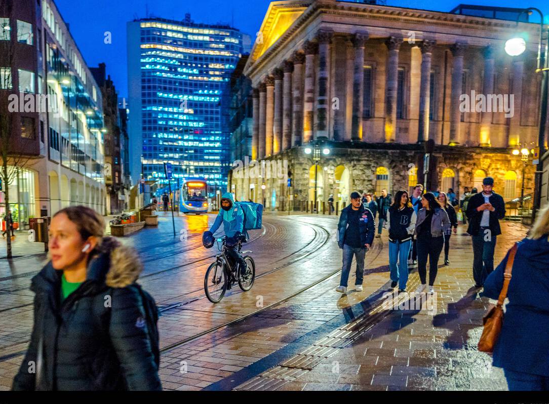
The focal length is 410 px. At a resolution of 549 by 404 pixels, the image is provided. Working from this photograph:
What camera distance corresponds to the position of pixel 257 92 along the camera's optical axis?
206 feet

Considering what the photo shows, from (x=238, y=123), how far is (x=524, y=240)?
77541 mm

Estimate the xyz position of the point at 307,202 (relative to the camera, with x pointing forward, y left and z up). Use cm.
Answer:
(4215, -336, 1)

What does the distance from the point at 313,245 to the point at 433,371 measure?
10697 mm

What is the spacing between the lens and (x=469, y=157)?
4749cm

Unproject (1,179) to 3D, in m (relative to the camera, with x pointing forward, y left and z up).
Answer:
(18.22, 12.37, 1.03)

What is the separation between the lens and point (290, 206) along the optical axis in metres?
44.0

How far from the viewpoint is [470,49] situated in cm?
4889

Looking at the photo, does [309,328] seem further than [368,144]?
No

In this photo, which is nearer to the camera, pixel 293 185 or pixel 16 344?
pixel 16 344

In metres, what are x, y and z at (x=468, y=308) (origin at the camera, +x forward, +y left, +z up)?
(6.66, -3.06, -1.68)

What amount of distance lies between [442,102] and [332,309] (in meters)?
48.1

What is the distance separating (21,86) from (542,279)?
1066 inches

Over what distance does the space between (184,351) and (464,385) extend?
9.93ft

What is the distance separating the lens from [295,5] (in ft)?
162

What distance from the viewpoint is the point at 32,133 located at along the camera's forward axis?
2375cm

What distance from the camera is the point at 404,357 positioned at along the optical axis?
4.65 meters

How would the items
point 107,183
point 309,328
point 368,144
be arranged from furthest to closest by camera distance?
point 107,183
point 368,144
point 309,328

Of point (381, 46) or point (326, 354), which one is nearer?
point (326, 354)

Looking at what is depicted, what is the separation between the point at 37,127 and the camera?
78.1 feet

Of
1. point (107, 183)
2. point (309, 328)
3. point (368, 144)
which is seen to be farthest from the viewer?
point (107, 183)

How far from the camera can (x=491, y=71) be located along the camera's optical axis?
159 ft
